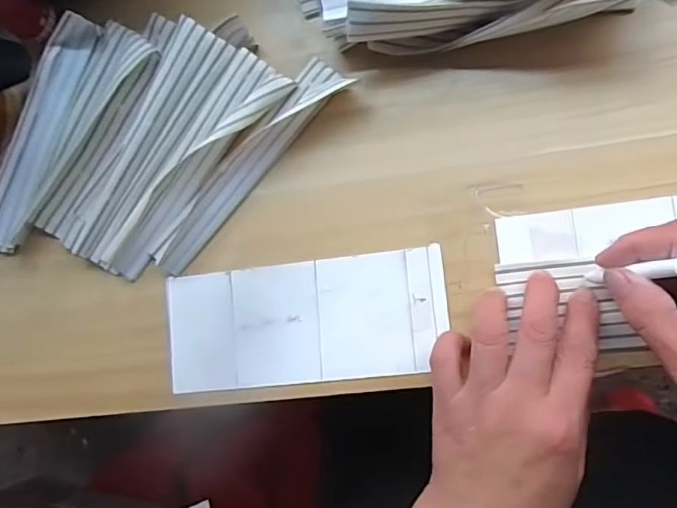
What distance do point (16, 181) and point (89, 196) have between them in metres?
0.060

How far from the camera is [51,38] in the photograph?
39.0cm

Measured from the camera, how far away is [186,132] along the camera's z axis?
376 mm

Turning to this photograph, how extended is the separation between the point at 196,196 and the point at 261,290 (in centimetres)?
7.6

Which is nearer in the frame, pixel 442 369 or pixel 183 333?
pixel 442 369

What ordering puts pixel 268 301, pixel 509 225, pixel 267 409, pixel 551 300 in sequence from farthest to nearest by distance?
pixel 267 409, pixel 268 301, pixel 509 225, pixel 551 300

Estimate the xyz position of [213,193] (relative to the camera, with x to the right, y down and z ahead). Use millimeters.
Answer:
(-82, -40, 372)

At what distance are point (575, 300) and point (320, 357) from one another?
0.156 meters

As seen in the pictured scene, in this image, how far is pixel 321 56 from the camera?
0.368 metres

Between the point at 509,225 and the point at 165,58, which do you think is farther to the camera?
the point at 165,58

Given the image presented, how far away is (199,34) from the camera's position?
14.25 inches

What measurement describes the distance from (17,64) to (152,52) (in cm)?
9.1

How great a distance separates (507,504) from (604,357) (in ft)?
0.326

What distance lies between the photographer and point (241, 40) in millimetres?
366

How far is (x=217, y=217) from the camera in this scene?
374 millimetres

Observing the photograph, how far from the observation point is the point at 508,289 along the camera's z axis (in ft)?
1.077

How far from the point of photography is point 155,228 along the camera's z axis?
37.9cm

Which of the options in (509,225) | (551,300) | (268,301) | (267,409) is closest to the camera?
(551,300)

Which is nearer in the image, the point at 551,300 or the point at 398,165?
the point at 551,300

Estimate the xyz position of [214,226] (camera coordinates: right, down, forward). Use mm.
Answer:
(-82, -19, 375)

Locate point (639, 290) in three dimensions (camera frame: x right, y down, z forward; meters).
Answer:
(0.147, 0.018, 0.266)

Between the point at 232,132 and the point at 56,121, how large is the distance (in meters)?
0.130

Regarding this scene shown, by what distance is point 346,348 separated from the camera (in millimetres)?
351
